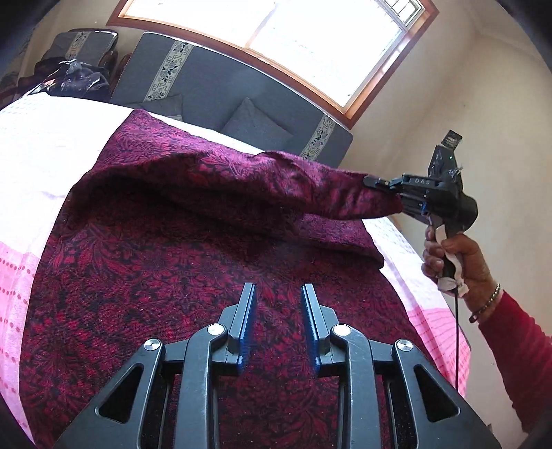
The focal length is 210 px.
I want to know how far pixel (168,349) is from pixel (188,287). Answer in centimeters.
6.0 cm

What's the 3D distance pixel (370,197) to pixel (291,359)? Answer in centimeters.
22.2 cm

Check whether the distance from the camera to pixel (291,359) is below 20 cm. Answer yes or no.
Yes

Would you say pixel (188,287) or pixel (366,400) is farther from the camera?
Pixel (188,287)

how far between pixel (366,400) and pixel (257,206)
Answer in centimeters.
19.0 cm

